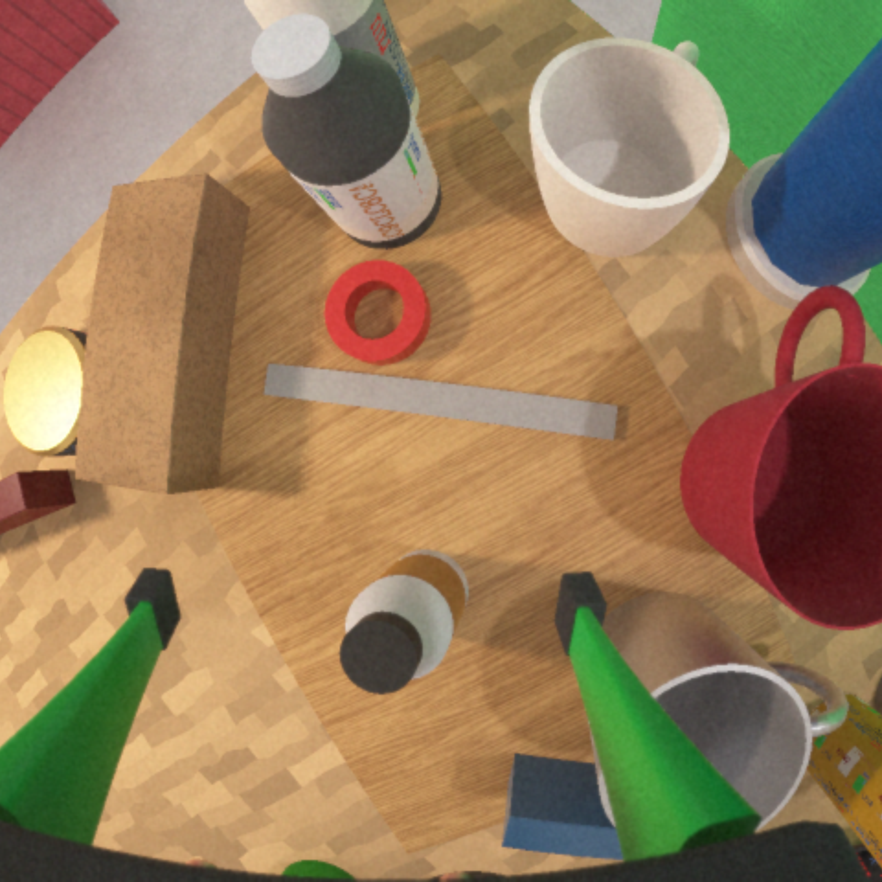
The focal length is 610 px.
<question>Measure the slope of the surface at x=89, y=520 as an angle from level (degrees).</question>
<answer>about 0°</answer>
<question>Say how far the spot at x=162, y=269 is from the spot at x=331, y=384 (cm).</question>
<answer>about 11 centimetres</answer>
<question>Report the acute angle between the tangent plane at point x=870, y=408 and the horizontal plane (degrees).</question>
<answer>about 87°</answer>
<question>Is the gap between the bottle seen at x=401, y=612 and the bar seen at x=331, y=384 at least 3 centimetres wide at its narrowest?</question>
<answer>yes</answer>
